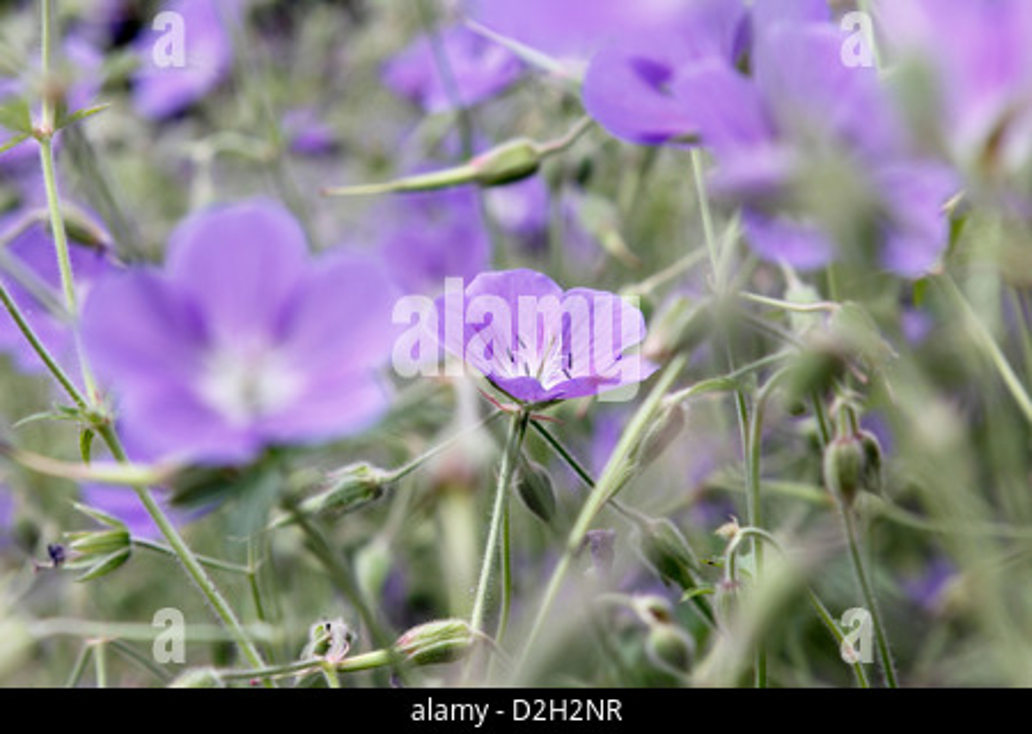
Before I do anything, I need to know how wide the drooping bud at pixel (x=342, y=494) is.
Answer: 0.6 centimeters
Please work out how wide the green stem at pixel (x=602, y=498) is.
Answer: 0.3 centimeters
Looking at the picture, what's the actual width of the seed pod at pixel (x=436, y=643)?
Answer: 0.6 centimeters
